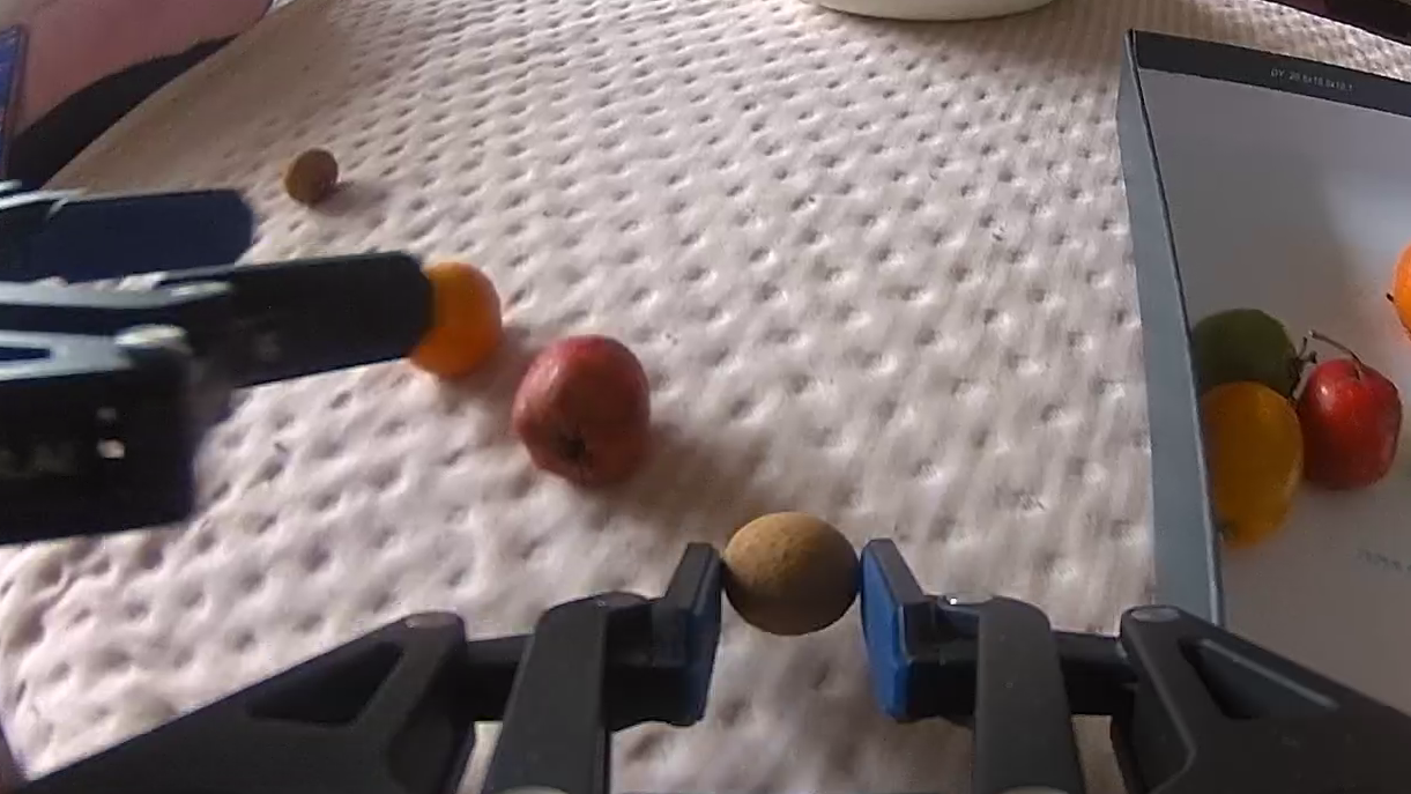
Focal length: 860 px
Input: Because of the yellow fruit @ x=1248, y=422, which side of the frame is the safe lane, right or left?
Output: left
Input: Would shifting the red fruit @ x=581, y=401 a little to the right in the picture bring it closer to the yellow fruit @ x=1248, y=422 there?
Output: yes
